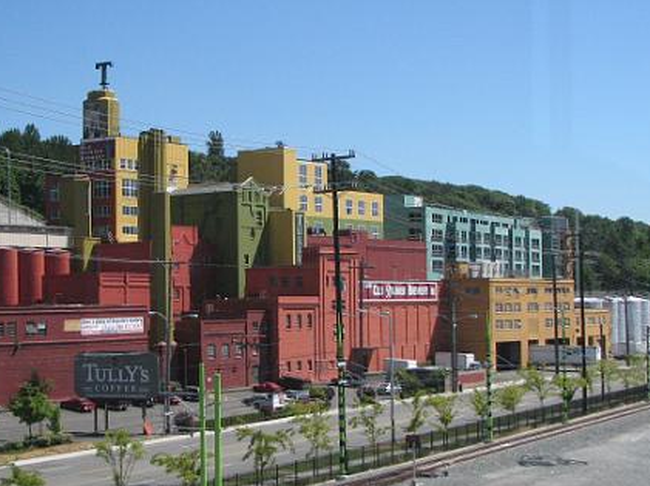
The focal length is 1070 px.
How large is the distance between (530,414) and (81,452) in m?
30.5

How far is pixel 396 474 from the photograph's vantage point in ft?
159

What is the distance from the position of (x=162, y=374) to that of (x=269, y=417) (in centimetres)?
1131

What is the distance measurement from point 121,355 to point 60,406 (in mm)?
14811

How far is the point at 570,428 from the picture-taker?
66924mm

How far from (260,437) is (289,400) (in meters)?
30.0

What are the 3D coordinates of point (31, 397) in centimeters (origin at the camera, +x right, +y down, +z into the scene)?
(-1542, 813, 5546)

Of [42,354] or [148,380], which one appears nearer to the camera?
[148,380]

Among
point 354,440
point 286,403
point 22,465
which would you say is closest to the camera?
point 22,465

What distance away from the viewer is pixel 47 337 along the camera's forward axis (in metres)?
72.0

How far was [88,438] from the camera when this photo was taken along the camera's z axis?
5916 cm

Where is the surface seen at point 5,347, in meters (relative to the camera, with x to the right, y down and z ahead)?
(-21.06, 6.93, 69.45)

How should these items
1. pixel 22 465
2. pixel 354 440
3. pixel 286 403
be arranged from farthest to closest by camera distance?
pixel 286 403 > pixel 354 440 > pixel 22 465

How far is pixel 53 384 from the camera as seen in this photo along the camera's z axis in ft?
232

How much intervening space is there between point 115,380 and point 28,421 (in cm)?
512

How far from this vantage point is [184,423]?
63.2 meters

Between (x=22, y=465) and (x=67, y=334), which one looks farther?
(x=67, y=334)

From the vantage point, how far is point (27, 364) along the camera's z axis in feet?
232

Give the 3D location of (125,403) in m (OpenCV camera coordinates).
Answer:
(-13.66, 11.03, 72.65)

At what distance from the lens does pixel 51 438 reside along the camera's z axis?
56315mm

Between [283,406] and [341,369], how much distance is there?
94.3ft

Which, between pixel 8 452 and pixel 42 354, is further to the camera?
pixel 42 354

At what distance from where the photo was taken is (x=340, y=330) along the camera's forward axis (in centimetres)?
4673
